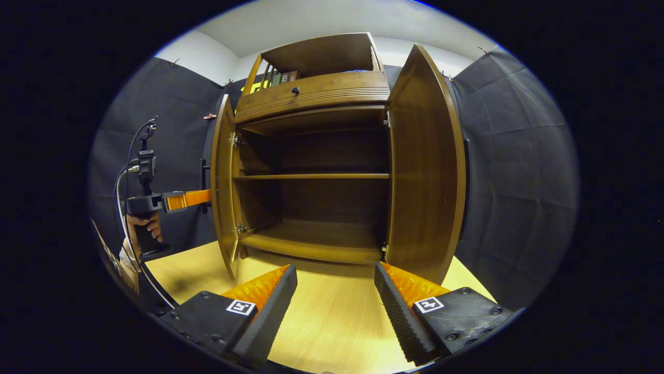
Input: camera to point x=455, y=205 distance pls
Output: Close to 12.3 cm.
Input: farther from camera: the wooden shoe cabinet at x=316, y=94 or point x=405, y=90?
Output: The wooden shoe cabinet at x=316, y=94 is further.
Input: If I'm looking through this camera, how far away is point x=439, y=137?
Output: About 14.9 cm from the camera.
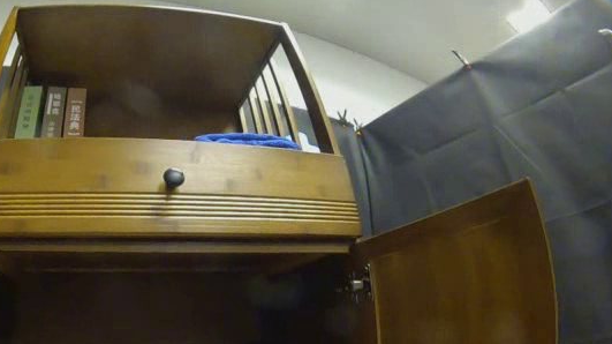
Input: camera to point x=331, y=163 distance pls
Output: Close to 59.6 cm.
Input: farther from camera: the dark knob at x=173, y=177 or point x=402, y=207?
Output: Point x=402, y=207 is further.
Input: If I'm looking through this camera, how far away is point x=278, y=248?
Output: About 48.3 cm from the camera.
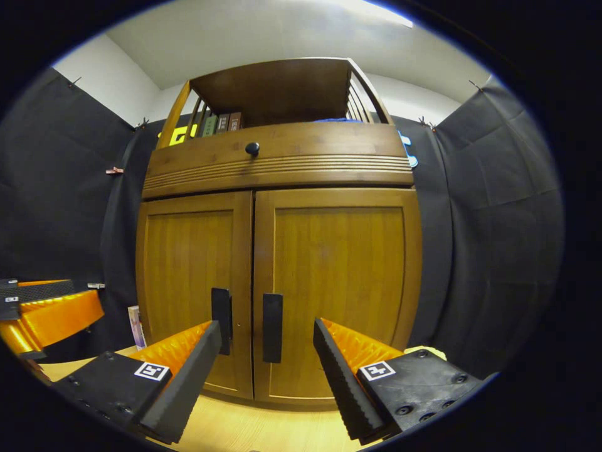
Input: camera to the round knob at x=251, y=149 distance pls
Output: Close to 31.1 cm.
Input: farther from camera: point x=202, y=96 or point x=404, y=173?
Output: Point x=202, y=96 is further.
Input: If I'm looking through this camera, how far away is point x=167, y=346?
Output: About 7.8 cm from the camera.
